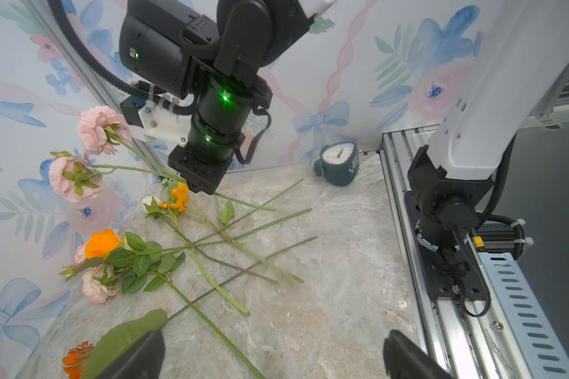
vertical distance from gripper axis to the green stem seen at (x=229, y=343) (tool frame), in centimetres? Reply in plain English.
That's 25.0 cm down, gripper frame.

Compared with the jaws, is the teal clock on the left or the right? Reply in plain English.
I'd say right.

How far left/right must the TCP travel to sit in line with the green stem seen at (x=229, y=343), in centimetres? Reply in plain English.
For the green stem seen at (x=229, y=343): 7.0 cm left.

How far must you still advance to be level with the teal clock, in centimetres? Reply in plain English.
41.4 cm ahead.

